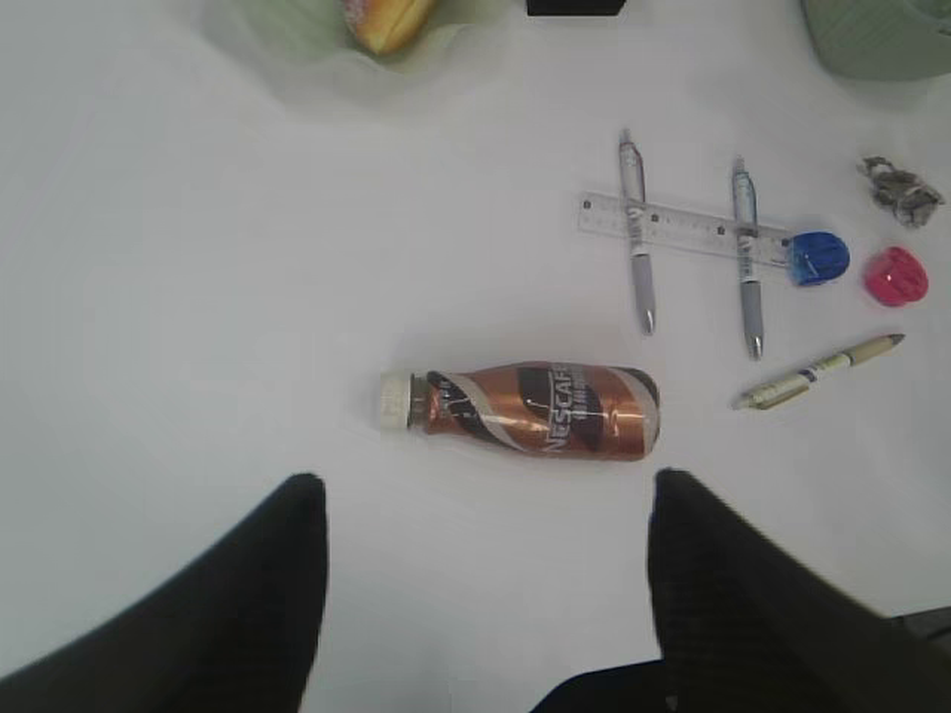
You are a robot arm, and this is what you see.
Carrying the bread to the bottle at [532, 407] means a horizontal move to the right in the frame.
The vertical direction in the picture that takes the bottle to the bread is up.
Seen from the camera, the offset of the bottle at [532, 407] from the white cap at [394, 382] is 7.9 centimeters to the right, 1.4 centimeters down and 0.3 centimeters back.
